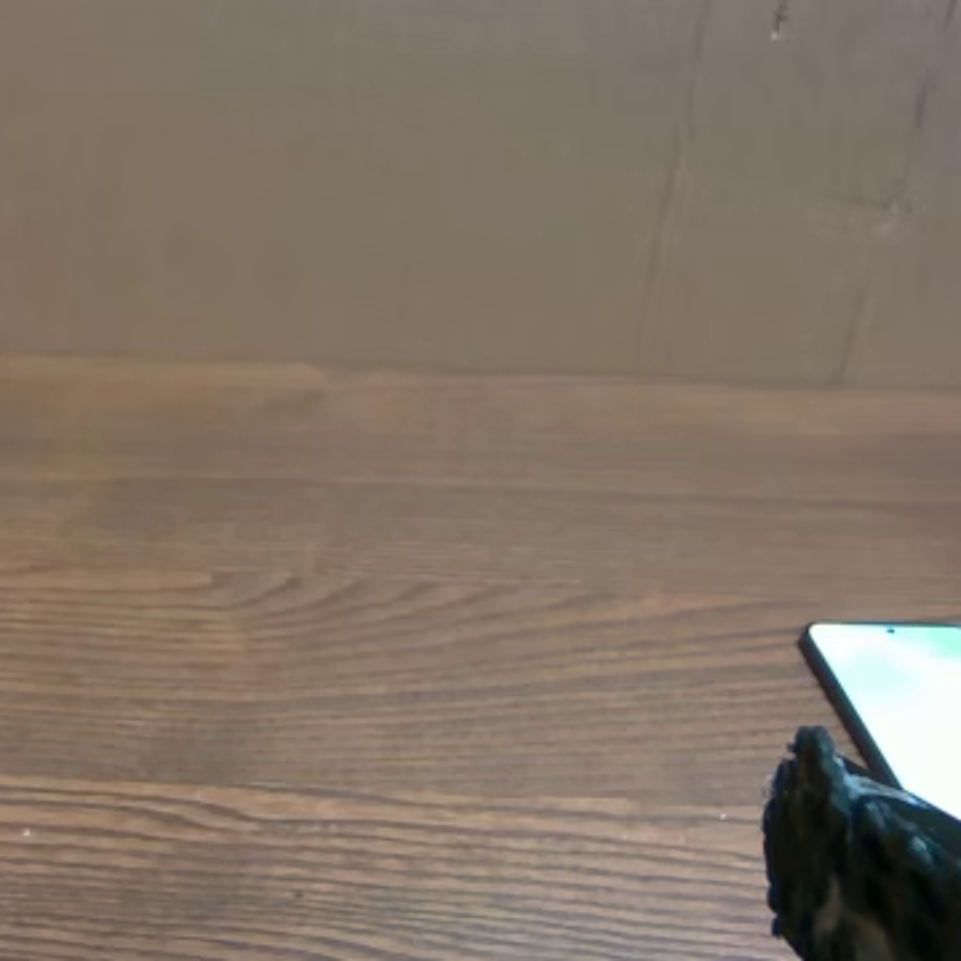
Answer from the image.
How far do I need to slide sideways to line up with the phone at pixel (x=954, y=732)? Measure in cm. 21.6 centimeters to the right
Quick check: fingertips to the phone at pixel (x=954, y=732), along the approach axis, how far? Measure in cm. 17.6 centimeters
